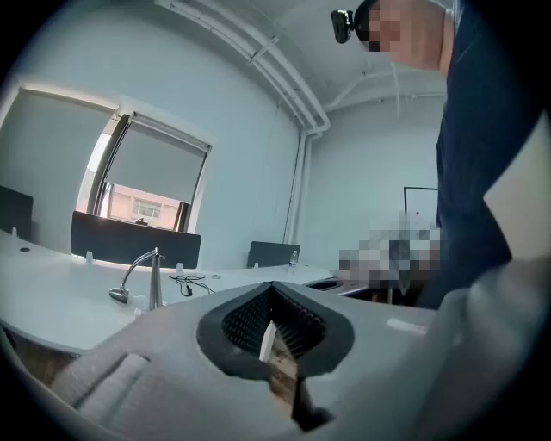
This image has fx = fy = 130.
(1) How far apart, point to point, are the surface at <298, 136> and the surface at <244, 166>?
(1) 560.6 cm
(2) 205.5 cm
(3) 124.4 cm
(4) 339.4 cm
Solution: 3
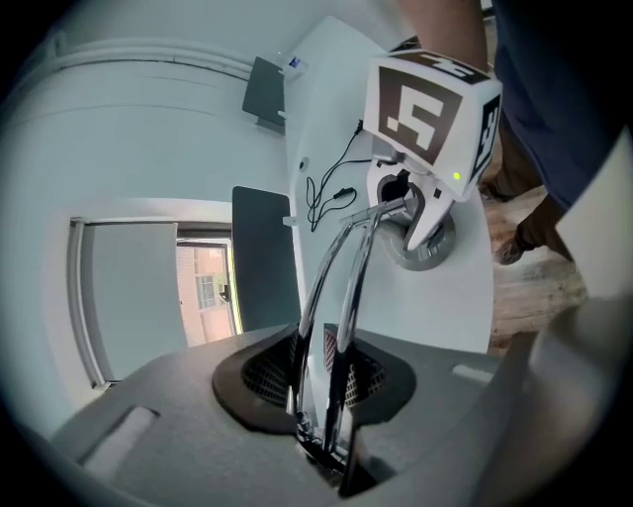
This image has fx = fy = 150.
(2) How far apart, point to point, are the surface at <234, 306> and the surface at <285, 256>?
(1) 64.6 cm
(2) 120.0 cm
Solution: 1
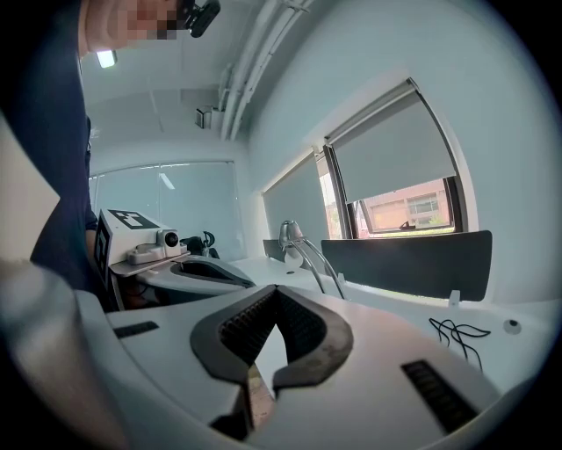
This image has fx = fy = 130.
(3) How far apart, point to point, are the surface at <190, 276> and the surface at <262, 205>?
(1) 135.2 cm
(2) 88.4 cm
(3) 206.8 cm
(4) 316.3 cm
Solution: 3
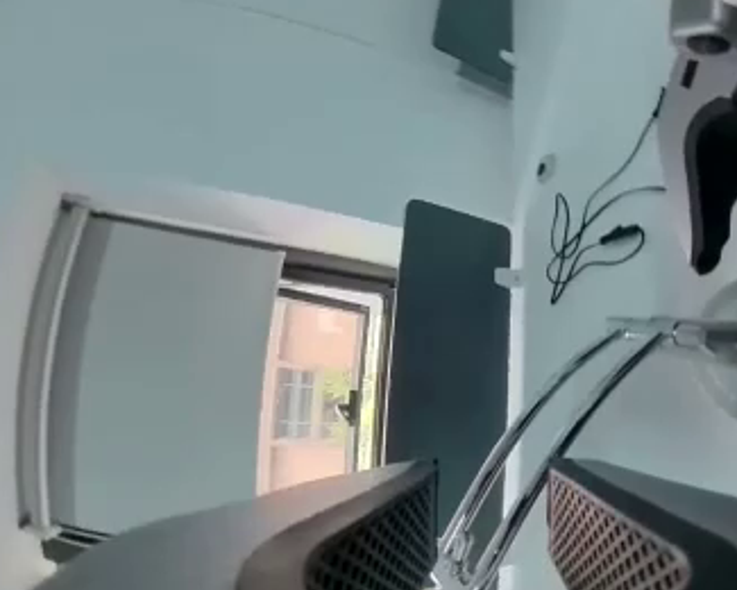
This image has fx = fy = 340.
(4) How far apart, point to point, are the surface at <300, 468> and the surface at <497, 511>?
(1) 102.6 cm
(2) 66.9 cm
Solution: 2
